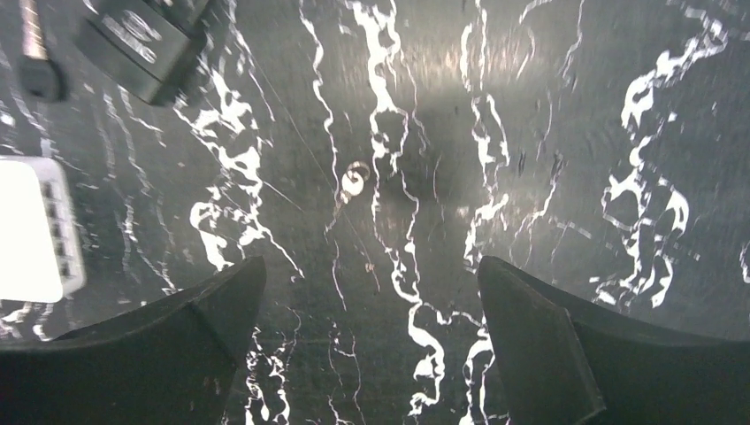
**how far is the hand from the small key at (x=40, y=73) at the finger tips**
approx. 25.8 cm

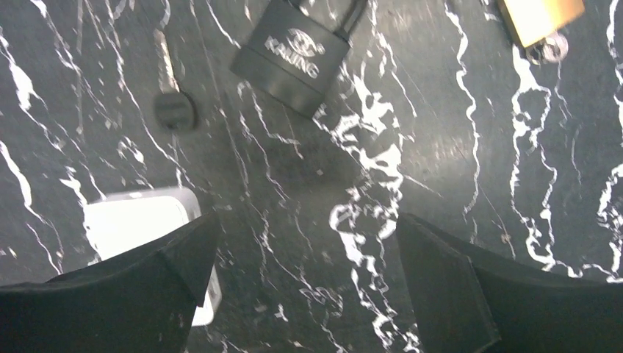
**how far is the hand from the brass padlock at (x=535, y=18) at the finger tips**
approx. 17.5 cm

